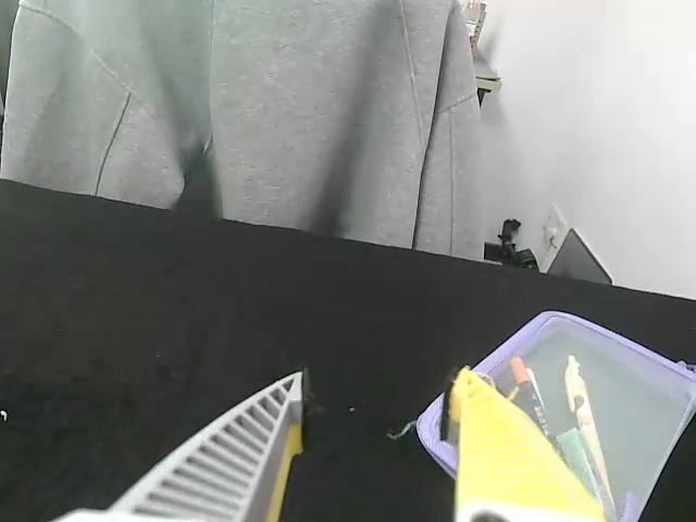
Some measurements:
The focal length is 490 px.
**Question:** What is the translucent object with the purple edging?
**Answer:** It is a pouch holding pens and other stationery.

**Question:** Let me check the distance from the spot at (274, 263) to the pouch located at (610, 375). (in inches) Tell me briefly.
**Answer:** Roughly 11.3 inches.

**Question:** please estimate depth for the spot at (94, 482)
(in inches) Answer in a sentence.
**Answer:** That's 10.4 inches.

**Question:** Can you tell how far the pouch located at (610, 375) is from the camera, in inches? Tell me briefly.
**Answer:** Close to 15.0 inches.

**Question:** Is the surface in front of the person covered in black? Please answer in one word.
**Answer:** Yes

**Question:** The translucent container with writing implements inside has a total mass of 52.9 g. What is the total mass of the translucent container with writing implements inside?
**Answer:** Its total mass is 52.9 g.

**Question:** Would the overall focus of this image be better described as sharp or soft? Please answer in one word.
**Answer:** Soft

